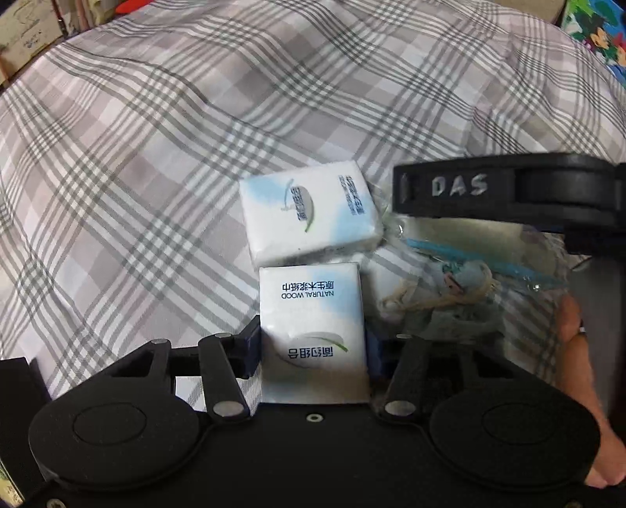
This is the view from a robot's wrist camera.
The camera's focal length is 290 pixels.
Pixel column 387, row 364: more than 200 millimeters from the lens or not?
No
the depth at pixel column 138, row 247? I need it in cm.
17.1 centimeters
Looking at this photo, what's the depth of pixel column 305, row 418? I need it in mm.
60 millimeters
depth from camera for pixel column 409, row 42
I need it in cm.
25.1 centimeters
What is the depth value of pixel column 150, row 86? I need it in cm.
18.4 centimeters
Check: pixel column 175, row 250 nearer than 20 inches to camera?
Yes
